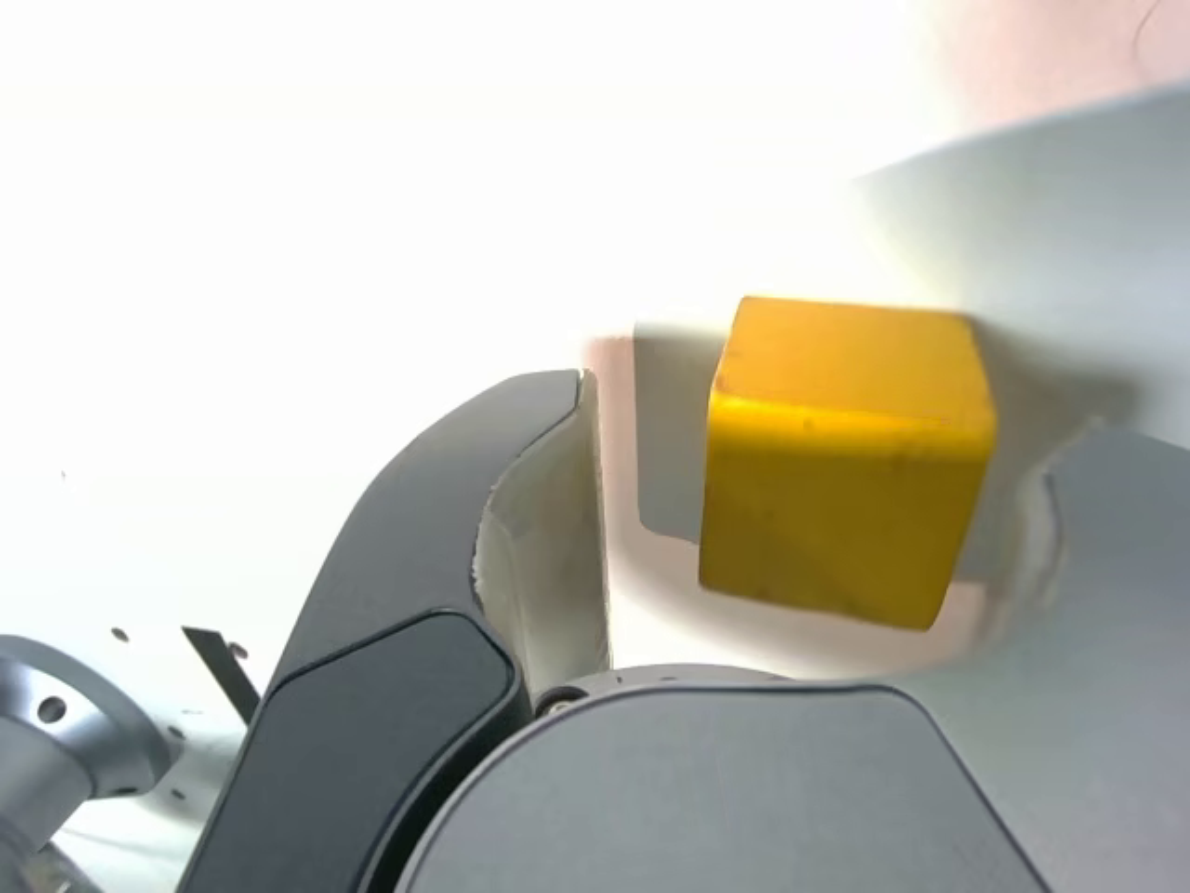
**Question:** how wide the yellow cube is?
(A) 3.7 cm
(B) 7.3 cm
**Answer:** (A) 3.7 cm

